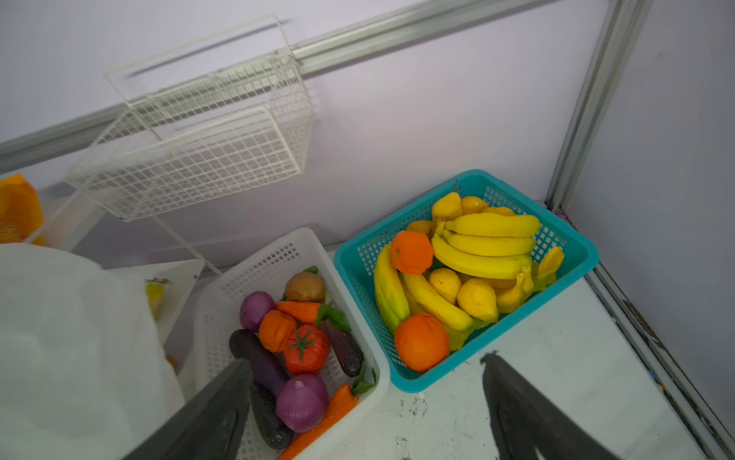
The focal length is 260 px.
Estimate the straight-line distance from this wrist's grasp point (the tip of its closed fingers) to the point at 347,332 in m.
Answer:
0.38

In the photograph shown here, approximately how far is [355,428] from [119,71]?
0.60 meters

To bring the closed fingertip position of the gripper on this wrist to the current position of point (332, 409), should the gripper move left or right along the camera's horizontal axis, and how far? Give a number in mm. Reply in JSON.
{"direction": "left", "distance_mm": 45}

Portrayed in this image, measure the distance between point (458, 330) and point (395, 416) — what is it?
15.8cm

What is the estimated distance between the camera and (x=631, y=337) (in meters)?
0.40

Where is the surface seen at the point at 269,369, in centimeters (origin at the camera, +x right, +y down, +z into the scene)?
(-15.7, 23.2, 43.3)

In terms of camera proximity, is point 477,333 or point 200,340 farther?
point 200,340

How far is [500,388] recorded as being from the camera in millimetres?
82

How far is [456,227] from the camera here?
1.343 feet

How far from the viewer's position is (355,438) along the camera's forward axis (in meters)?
0.39

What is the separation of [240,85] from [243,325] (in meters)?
0.40

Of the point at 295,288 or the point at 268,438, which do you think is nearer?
the point at 268,438

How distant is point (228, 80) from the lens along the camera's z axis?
1.201ft

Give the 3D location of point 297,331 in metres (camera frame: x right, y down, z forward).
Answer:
(-0.114, 0.178, 0.449)

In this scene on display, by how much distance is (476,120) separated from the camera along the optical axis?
45.7cm

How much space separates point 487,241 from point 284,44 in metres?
0.40

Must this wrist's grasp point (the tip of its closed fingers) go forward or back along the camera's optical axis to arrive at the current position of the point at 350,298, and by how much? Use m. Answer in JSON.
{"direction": "forward", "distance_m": 0.321}

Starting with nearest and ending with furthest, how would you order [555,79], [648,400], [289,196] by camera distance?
[648,400]
[555,79]
[289,196]

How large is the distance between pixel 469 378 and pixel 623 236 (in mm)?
343

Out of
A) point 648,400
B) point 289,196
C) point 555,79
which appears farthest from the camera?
point 289,196

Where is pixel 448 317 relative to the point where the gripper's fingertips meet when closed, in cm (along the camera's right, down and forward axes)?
(12.8, 8.1, 28.8)

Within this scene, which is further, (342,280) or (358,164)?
(358,164)

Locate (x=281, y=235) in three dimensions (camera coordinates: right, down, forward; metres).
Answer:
(-0.199, 0.029, 0.633)

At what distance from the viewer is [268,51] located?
1.174ft

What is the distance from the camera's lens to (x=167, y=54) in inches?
13.97

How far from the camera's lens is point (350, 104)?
42.5 cm

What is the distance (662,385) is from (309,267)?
1.949ft
